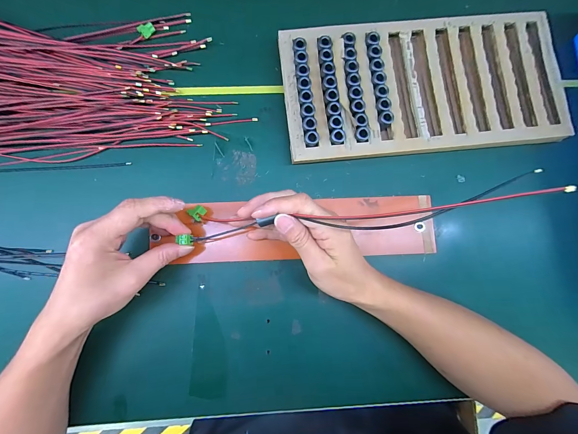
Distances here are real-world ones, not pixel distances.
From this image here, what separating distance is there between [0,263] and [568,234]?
2.315 feet

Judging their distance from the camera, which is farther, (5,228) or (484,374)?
(5,228)

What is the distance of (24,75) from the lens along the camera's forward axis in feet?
1.080

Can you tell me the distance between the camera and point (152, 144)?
0.352 meters

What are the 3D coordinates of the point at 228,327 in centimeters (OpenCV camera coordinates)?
(-7.3, 13.1, 34.5)

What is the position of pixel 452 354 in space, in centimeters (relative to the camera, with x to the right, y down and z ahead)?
(17.0, 14.2, 31.3)

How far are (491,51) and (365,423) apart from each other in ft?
1.611

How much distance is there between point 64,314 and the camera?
0.243 meters

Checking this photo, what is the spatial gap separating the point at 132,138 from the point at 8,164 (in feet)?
0.500

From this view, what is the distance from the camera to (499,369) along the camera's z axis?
29.3 cm

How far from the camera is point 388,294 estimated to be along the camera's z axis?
30.0 cm

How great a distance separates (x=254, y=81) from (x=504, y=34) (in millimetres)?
327

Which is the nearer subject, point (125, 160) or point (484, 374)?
point (484, 374)

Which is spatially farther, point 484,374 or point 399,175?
point 399,175

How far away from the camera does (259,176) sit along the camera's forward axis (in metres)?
0.363

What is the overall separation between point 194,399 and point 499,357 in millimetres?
323

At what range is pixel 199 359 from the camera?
338 millimetres

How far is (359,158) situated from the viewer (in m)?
0.358

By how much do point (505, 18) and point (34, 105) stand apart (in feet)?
1.983

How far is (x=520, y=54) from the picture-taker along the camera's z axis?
370 mm

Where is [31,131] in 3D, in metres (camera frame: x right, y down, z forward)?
(-0.320, -0.106, 0.336)
